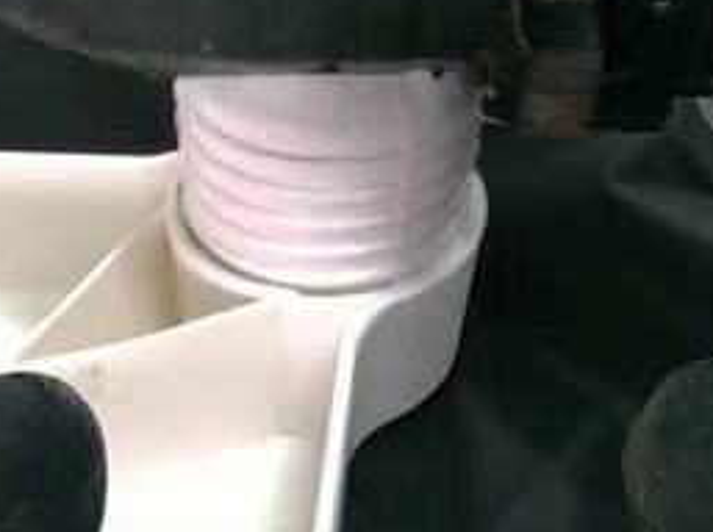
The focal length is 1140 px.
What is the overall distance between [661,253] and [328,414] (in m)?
0.09

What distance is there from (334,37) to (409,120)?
2.9 cm

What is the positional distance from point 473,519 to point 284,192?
0.224 feet

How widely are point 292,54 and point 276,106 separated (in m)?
0.02

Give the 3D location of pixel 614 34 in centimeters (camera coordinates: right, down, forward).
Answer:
(3.0, -2.7, 13.7)

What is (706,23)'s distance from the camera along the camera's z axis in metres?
0.14

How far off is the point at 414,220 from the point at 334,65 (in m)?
0.04

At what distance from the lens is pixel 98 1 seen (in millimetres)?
134

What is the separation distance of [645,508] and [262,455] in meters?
0.09

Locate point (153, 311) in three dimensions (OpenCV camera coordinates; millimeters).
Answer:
(-34, 8, 187)

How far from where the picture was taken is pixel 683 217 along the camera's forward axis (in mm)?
247

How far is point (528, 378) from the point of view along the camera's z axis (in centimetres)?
21.5

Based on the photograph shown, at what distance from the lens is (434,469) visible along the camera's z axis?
200 millimetres

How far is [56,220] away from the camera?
0.20 metres

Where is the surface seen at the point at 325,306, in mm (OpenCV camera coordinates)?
(-5, 6, 175)

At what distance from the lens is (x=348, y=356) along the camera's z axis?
17.1 cm

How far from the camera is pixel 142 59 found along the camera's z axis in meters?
0.14

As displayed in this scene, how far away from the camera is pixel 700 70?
0.467ft
